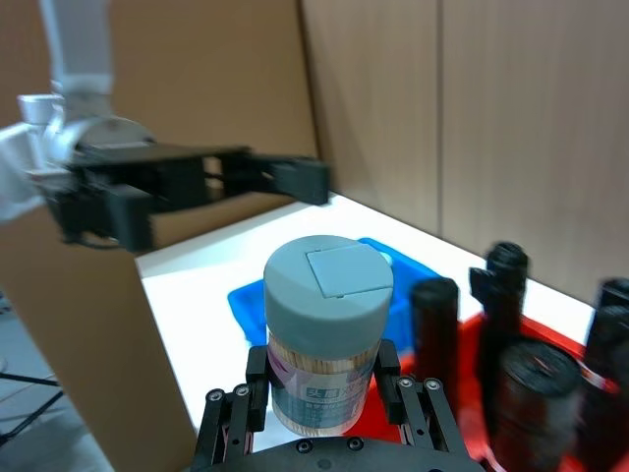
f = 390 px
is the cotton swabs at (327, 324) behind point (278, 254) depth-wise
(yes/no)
no

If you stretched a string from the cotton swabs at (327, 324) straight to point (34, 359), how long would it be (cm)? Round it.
195

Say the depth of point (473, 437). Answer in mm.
366

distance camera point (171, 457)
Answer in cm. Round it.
102

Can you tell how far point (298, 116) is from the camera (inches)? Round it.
36

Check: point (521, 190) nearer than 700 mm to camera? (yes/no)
yes

